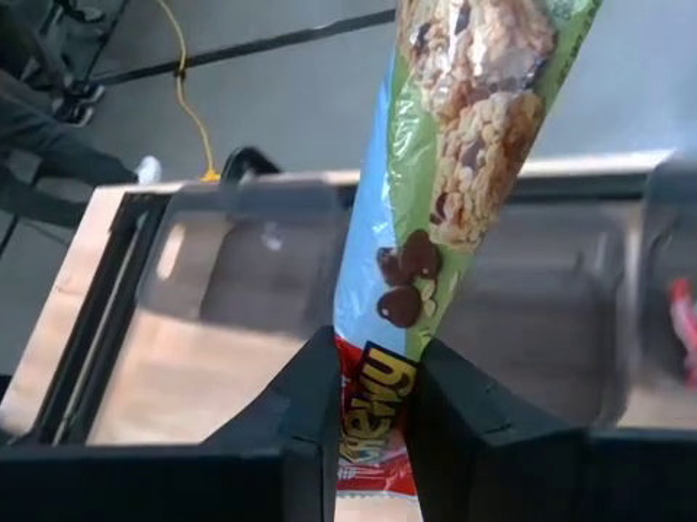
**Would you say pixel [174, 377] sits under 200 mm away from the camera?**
no

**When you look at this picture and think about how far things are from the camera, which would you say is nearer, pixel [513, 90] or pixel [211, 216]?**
pixel [513, 90]

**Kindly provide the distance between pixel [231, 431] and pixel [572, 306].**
344 mm

